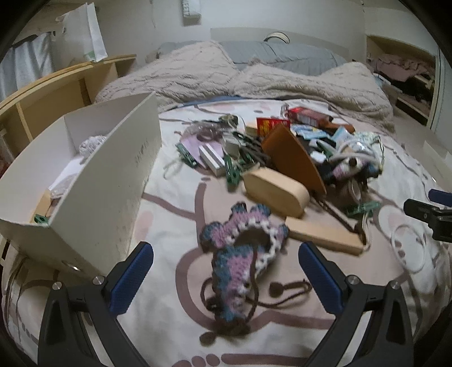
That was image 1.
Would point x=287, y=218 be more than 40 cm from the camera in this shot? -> no
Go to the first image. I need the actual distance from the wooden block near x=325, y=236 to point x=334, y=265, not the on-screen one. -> around 9.5 cm
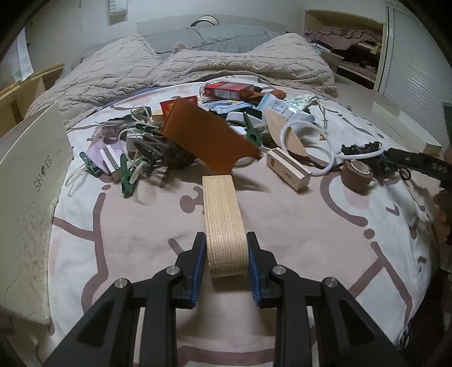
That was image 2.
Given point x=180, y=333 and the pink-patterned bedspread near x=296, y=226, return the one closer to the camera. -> point x=180, y=333
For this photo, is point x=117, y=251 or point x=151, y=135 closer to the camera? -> point x=117, y=251
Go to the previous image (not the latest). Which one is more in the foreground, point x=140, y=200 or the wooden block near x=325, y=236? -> the wooden block near x=325, y=236
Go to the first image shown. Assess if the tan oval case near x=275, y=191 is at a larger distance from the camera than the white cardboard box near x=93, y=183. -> yes
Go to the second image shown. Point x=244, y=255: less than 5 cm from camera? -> no
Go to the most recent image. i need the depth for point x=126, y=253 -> around 13.0 cm
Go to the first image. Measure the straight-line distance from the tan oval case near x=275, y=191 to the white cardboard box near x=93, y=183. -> around 18.6 cm
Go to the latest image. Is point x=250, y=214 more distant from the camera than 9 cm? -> yes
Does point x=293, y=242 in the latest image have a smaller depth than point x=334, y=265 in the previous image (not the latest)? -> no
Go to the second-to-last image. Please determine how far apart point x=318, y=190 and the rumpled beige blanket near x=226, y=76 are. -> around 67.4 cm
